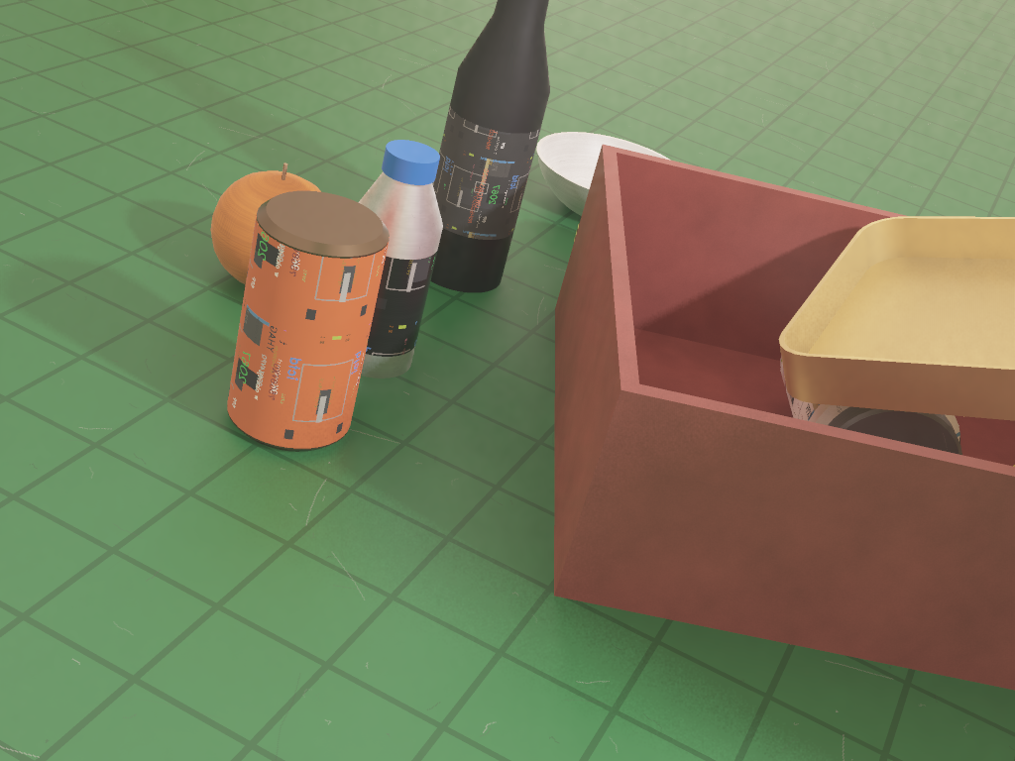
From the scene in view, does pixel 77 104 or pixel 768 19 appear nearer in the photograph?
pixel 77 104

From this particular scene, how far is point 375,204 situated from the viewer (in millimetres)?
752

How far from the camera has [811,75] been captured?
61.42 inches

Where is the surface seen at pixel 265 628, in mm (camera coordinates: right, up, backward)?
(-106, -108, -601)

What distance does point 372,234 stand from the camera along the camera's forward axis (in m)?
0.675

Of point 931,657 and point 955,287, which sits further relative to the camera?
point 955,287

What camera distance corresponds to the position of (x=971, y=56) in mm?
1820

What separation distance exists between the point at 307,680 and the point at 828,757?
0.234 m

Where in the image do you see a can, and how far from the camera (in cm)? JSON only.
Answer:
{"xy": [305, 319], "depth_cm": 67.1}

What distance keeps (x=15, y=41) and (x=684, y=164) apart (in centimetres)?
57.3

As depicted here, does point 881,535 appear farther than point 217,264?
No

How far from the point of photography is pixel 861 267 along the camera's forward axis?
2.788 feet

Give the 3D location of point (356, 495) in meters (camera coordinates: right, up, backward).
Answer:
(-0.077, -0.058, -0.697)

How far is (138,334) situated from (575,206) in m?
0.385

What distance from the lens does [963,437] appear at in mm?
897

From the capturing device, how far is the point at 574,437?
0.712 metres

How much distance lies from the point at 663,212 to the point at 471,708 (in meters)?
0.397

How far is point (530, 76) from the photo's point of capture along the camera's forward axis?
0.846m
